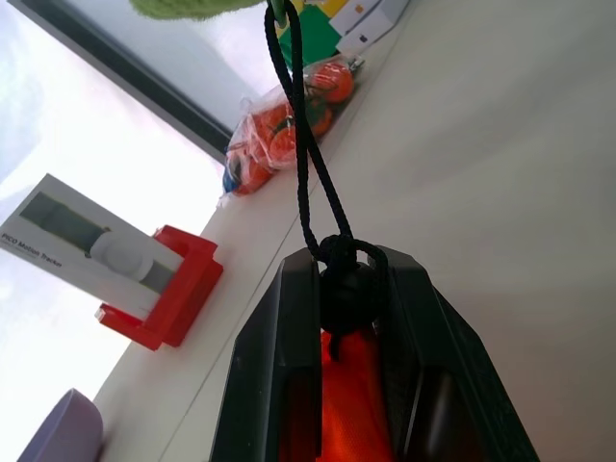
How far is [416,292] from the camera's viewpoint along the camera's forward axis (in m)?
0.07

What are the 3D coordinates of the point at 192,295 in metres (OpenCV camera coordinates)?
(-0.124, 0.068, 0.409)

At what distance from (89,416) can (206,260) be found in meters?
0.20

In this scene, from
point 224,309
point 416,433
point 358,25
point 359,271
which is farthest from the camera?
point 358,25

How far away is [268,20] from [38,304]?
0.86 metres

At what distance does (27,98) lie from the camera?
0.81 m

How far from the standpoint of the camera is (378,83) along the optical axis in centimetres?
37.6

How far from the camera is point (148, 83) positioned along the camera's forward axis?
2.954 ft

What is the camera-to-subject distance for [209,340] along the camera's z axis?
0.34m

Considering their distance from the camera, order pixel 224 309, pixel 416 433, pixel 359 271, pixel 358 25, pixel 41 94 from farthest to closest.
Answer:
pixel 41 94 > pixel 358 25 > pixel 224 309 > pixel 359 271 > pixel 416 433

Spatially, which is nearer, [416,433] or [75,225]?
[416,433]

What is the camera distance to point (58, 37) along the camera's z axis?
826mm

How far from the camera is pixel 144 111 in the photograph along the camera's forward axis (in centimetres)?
92.5

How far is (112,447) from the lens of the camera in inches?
14.81

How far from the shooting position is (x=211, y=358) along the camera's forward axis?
1.008 ft

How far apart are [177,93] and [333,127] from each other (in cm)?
66.0

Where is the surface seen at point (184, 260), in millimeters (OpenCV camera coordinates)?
(-133, 30, 410)

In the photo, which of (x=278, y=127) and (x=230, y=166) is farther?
(x=230, y=166)

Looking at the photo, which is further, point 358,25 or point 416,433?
point 358,25

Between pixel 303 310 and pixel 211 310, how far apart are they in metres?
0.34

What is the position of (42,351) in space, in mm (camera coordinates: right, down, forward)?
(-522, 236, 740)

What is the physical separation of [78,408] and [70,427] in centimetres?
2.0

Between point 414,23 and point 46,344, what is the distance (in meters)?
0.85
